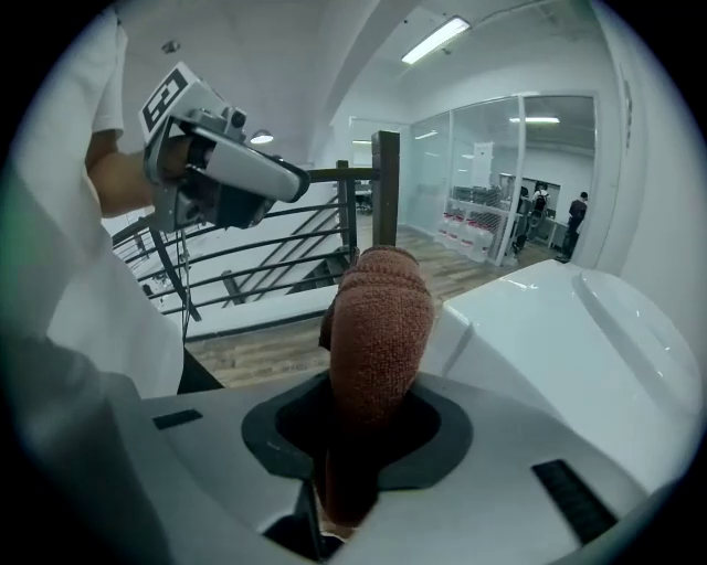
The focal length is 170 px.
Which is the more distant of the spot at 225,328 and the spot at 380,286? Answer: Comparing how far the spot at 225,328 and the spot at 380,286 are from the camera, the farther is the spot at 225,328.
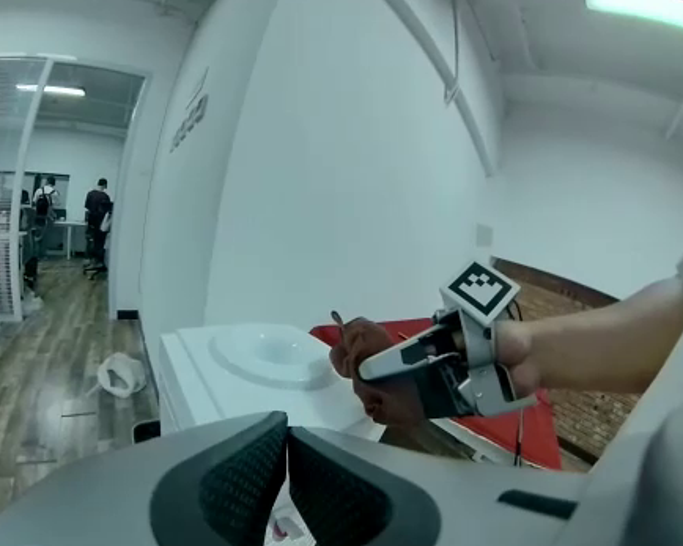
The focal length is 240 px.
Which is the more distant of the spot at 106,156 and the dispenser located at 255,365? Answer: Comparing how far the spot at 106,156 and the dispenser located at 255,365 are from the camera, the farther is the spot at 106,156.
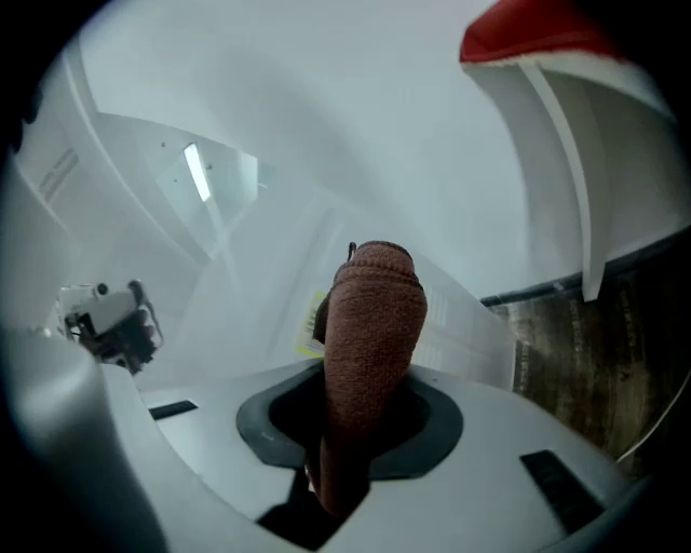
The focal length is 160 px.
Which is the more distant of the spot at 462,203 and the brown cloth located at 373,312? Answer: Comparing how far the spot at 462,203 and the brown cloth located at 373,312 are from the camera, the farther is the spot at 462,203.
